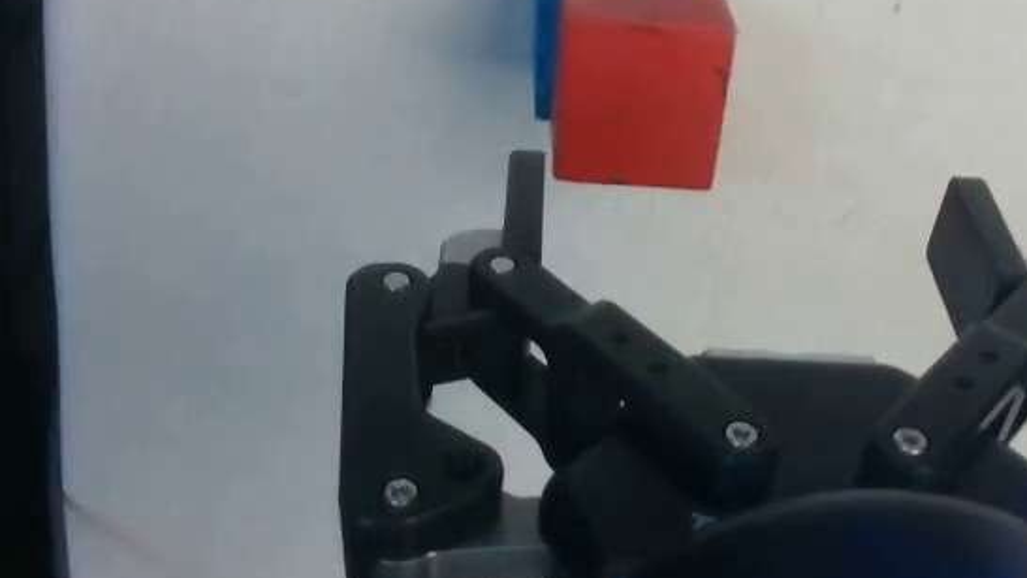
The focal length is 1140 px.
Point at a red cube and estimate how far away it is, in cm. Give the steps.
Position in the image: (646, 38)
Endpoints: (556, 73), (727, 85)
Apparent span = √((727 - 556)² + (85 - 73)²) = 171 px
Real span ≈ 4.9 cm
Depth = focal length · real span / apparent span = 1140 · 4.9 / 171 = 32.7 cm
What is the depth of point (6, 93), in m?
0.410
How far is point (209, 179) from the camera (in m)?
0.444
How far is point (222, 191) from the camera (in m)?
0.447
